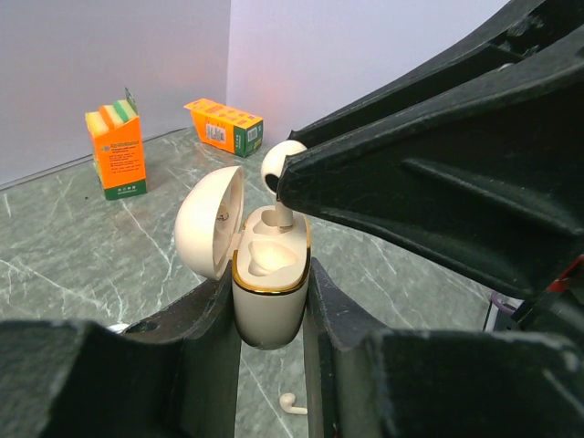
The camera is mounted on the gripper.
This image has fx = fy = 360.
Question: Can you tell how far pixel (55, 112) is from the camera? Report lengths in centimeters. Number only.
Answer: 60.8

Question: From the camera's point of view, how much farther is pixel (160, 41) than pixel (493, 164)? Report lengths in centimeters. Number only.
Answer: 60.8

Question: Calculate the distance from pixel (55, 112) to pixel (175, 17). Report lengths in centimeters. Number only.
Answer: 29.3

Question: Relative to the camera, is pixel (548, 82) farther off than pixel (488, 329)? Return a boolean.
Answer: false

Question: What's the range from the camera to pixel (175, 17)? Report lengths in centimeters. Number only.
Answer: 69.8

